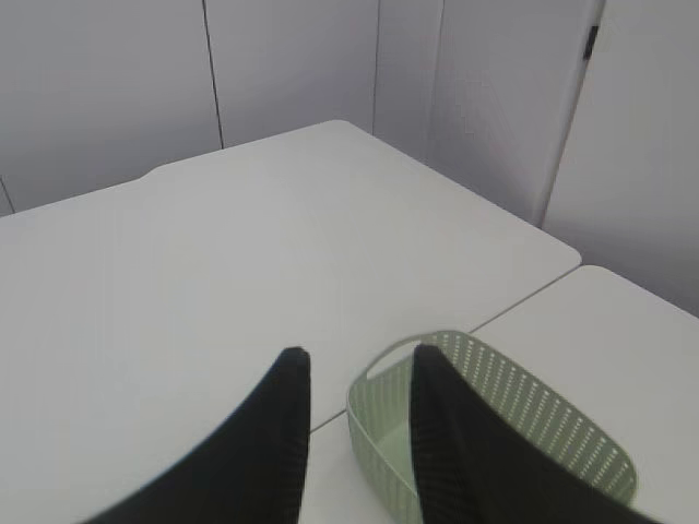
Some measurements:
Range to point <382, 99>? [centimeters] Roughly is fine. About 120 cm
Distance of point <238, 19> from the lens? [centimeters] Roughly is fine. About 93 cm
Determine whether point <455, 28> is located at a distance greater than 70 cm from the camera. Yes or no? Yes
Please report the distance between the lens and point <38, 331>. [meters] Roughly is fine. About 0.61 m
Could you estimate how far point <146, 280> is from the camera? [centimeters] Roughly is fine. About 69 cm
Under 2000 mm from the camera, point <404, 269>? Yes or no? Yes
